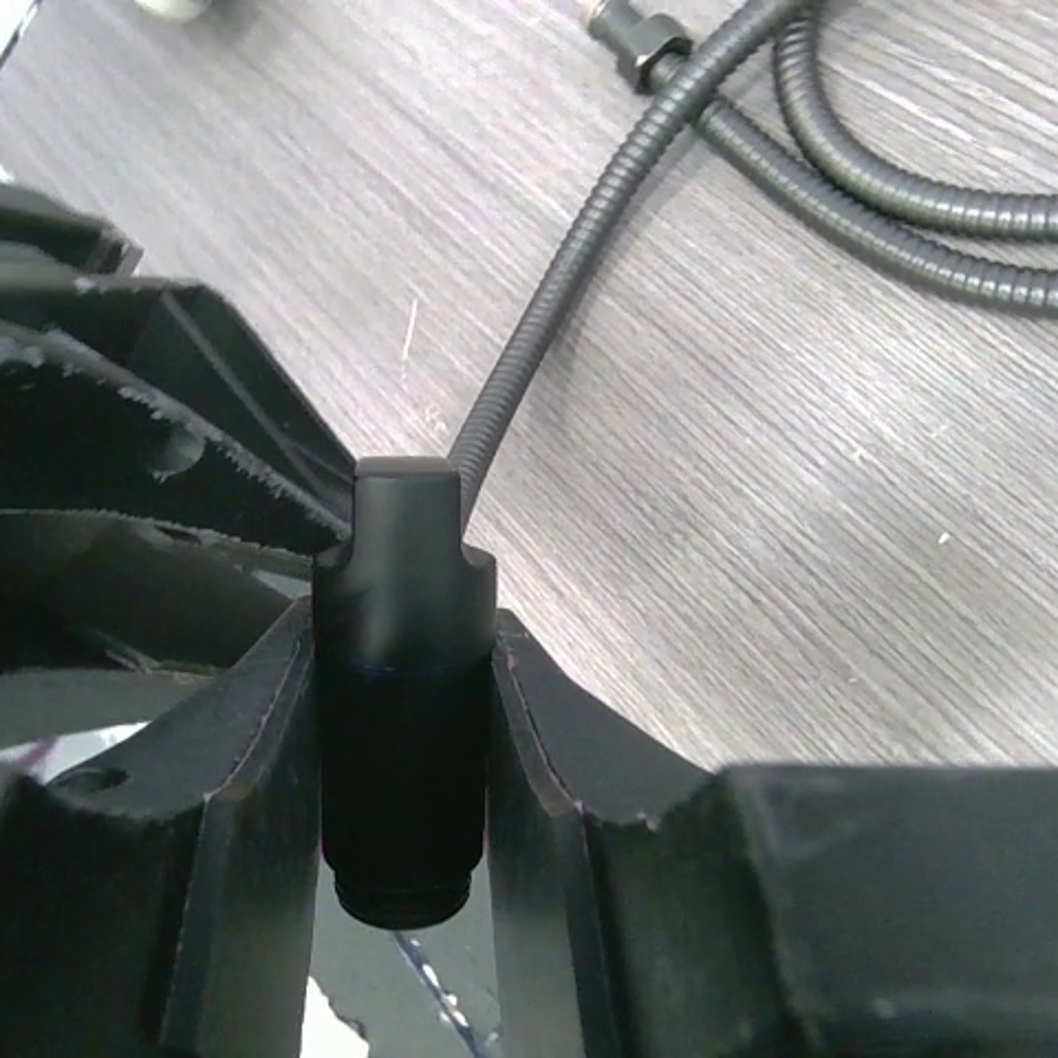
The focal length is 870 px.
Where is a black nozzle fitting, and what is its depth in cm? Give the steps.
Pixel: (404, 596)
Edge pixels: (404, 459), (404, 929)
Size in the image = 929 - 459 = 470 px
Physical size: about 6.4 cm
Depth = focal length * physical size / size in the image = 870 * 6.4 / 470 = 11.8 cm
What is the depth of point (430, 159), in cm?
34.2
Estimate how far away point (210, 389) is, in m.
0.147
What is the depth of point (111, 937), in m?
0.049
